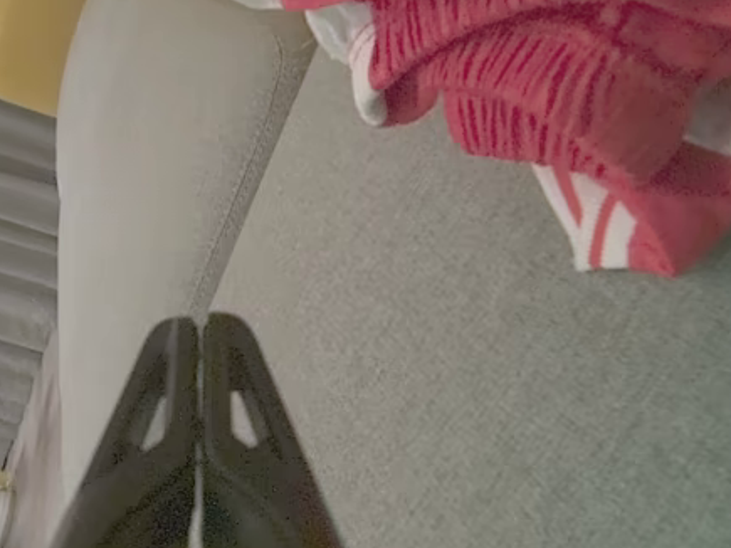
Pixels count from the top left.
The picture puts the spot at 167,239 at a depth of 26.8 inches.
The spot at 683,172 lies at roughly 6.6 inches from the camera.
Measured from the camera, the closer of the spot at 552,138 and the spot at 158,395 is the spot at 158,395.
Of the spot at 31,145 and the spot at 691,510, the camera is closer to the spot at 691,510.
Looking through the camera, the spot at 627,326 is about 7.3 inches away.
